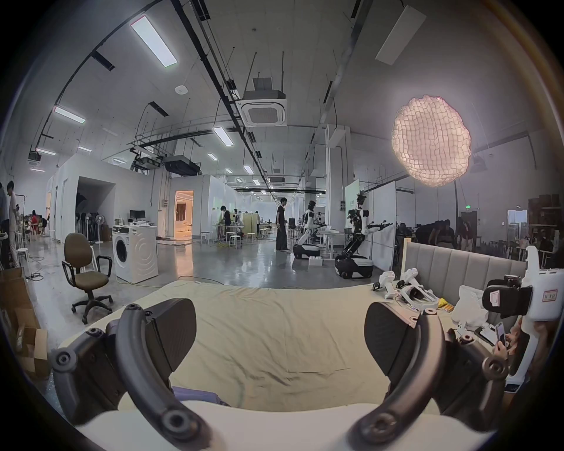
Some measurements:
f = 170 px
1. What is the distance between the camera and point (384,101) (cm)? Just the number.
388.1
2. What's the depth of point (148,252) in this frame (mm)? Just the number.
1995
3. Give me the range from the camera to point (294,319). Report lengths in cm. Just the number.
75.6
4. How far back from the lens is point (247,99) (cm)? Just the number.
255.1
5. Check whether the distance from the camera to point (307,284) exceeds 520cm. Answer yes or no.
No
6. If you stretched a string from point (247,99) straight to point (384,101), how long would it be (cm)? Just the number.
468.6
